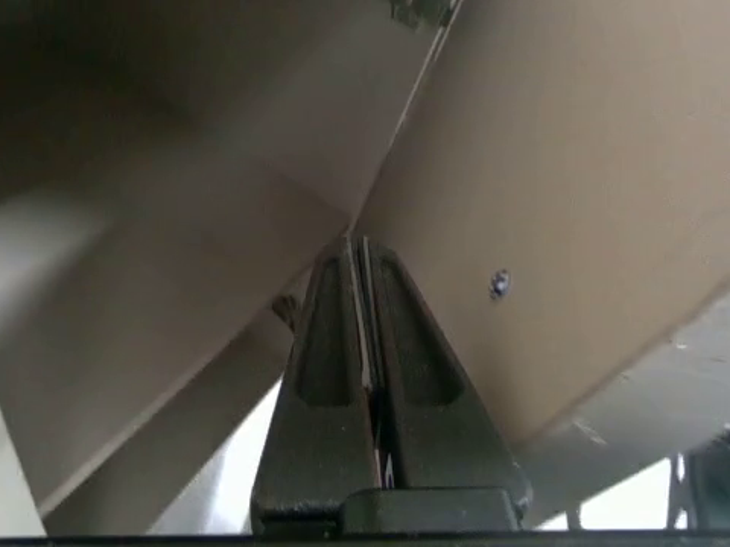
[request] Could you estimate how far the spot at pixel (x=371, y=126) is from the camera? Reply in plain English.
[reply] The camera's distance to the spot at pixel (x=371, y=126) comes out to 44.4 cm.
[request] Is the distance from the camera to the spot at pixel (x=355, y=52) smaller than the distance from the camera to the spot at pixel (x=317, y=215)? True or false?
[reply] True
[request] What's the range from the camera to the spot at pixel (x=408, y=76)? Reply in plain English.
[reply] The camera's distance to the spot at pixel (x=408, y=76) comes out to 40.7 cm.
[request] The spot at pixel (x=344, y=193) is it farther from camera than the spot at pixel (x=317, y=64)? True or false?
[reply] True
